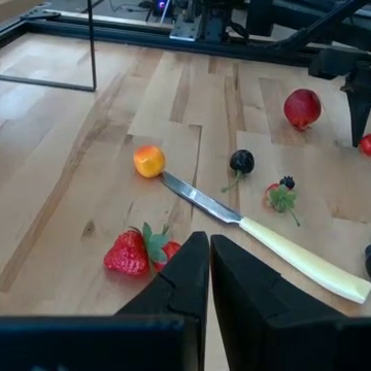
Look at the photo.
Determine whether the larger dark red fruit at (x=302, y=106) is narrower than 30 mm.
No

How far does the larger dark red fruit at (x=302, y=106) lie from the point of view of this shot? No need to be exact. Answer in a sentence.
The larger dark red fruit at (x=302, y=106) appears at a camera distance of 43 cm.

